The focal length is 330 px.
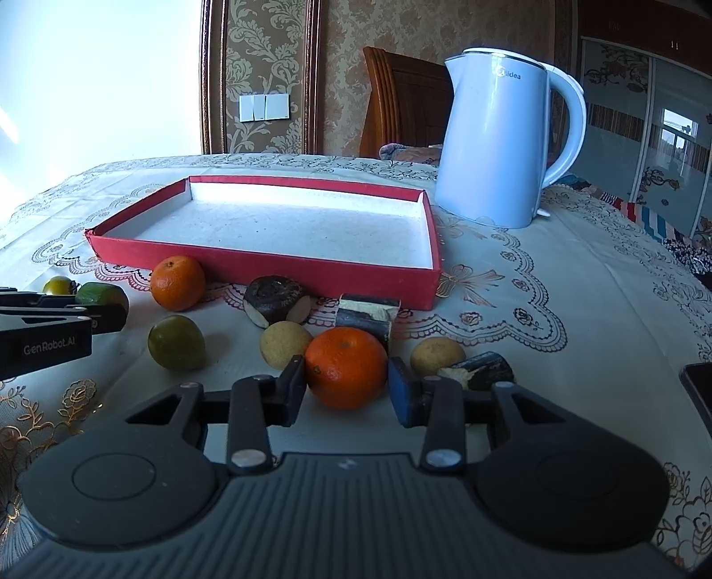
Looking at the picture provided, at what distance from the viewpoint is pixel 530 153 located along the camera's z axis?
35.4 centimetres

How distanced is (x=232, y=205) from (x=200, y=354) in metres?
0.269

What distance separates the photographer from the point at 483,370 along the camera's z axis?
0.144 meters

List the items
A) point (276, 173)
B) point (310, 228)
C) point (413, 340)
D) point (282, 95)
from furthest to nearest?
point (282, 95) > point (276, 173) > point (310, 228) > point (413, 340)

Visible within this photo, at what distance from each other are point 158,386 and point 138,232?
0.760 feet

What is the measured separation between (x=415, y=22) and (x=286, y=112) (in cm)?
79.9

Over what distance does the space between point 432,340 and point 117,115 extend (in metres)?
1.101

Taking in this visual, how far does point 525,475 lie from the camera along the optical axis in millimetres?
46

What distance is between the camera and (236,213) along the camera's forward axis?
37.5 cm

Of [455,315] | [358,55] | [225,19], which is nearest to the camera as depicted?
[455,315]

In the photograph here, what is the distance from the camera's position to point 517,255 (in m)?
0.319

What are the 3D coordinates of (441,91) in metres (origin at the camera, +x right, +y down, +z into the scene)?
(0.437, -0.873, 1.300)

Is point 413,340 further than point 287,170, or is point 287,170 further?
point 287,170

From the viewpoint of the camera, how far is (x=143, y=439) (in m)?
0.054

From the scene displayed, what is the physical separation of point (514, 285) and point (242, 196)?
13.11 inches

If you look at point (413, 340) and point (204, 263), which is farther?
point (204, 263)

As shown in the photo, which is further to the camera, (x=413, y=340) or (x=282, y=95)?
(x=282, y=95)

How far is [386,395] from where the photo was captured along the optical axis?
170mm

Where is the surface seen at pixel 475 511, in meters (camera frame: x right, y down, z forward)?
(0.021, 0.037, 0.041)

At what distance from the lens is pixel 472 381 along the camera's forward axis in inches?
5.52

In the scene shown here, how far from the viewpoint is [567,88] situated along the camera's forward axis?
1.026 ft

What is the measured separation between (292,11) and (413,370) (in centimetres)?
117.6

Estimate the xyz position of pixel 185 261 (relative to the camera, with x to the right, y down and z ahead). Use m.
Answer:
(-0.115, -0.015, 0.220)
